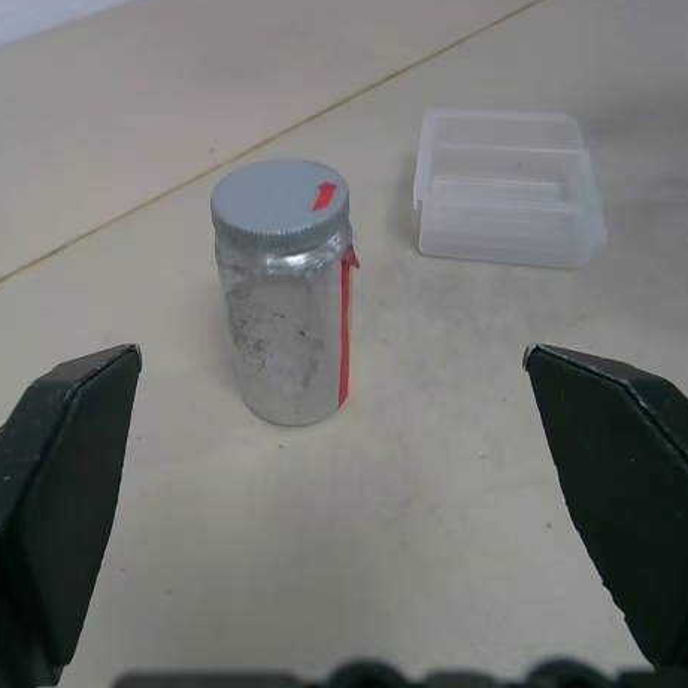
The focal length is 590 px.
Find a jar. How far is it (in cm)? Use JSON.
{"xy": [282, 309], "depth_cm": 21.4}
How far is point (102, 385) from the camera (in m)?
0.08
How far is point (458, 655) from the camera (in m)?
0.19
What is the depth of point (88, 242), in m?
0.37
